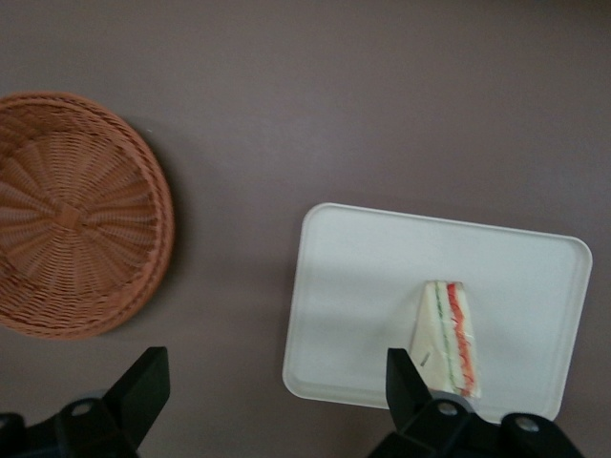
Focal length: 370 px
Input: How far apart are the spot at (x=143, y=122) and the spot at (x=495, y=217) in real space, point to point? No need to be exact.
Output: 472 millimetres.
Input: Could you estimate how far the spot at (x=159, y=214) is from the camera? No need to be exact.
Output: 423 millimetres.
Input: How much extra distance from the camera does the spot at (x=495, y=217) have compared with the spot at (x=541, y=440)? No need to be exact.
Output: 391 millimetres.
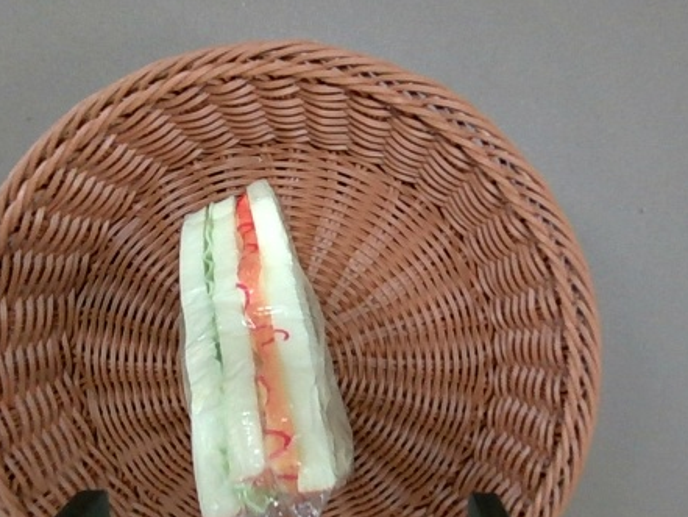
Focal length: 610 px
Input: How far apart are the spot at (x=248, y=370) and the spot at (x=680, y=442) in real space, point to point? No need to be exact.
Output: 258 millimetres.
Input: Could you estimate how far the spot at (x=295, y=495) is from the camera? No need to be exact.
Output: 200 millimetres.
Input: How much extra distance from the camera does the spot at (x=680, y=442) have compared with the spot at (x=250, y=453)? No need to be exact.
Output: 132 millimetres.
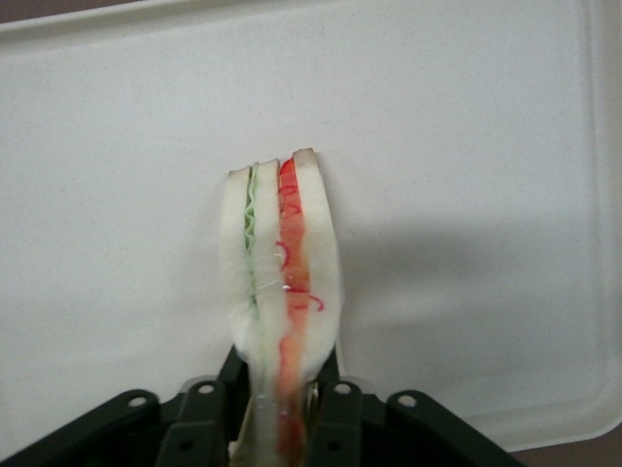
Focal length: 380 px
Input: How far apart are the spot at (x=357, y=67) and the spot at (x=541, y=240) in real space, point to point? No need to be exact.
Output: 138 millimetres.
Input: Could you estimate how far the spot at (x=62, y=56) is from the camera? No need to be exact.
Output: 190 millimetres.
